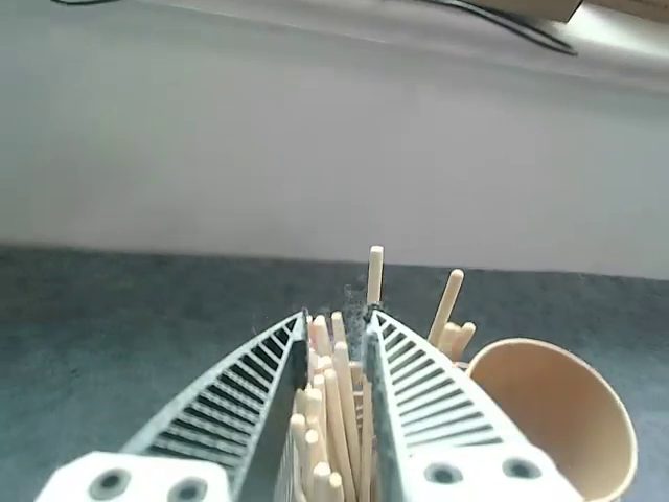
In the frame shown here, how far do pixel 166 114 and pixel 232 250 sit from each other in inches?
6.01

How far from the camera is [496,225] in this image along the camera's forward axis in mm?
475

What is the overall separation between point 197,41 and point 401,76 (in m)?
0.145

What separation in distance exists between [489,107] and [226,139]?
20.8 cm

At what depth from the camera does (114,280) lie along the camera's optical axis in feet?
1.385

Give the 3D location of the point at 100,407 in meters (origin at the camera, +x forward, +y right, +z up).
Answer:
(0.345, -0.170, -0.114)

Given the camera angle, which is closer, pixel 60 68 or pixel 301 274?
pixel 60 68

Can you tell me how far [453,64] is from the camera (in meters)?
0.341

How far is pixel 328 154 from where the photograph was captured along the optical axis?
0.393 metres

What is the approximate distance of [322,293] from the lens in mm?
458

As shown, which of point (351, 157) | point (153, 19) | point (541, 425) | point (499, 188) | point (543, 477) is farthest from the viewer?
point (499, 188)

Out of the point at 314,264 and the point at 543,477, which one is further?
the point at 314,264

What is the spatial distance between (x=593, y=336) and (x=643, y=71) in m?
0.273

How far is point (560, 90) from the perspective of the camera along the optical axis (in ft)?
1.187

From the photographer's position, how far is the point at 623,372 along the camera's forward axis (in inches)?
18.17

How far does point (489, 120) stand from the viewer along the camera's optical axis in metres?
0.381

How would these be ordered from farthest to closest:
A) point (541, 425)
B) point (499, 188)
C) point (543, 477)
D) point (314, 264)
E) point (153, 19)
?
point (314, 264), point (499, 188), point (153, 19), point (541, 425), point (543, 477)

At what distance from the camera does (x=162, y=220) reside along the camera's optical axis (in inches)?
16.80

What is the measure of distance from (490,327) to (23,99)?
0.439 m

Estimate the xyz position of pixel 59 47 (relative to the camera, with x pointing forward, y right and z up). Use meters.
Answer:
(0.309, -0.180, 0.133)

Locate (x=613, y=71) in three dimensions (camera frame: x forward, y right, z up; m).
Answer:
(0.319, 0.188, 0.121)

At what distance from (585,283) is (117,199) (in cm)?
49.7
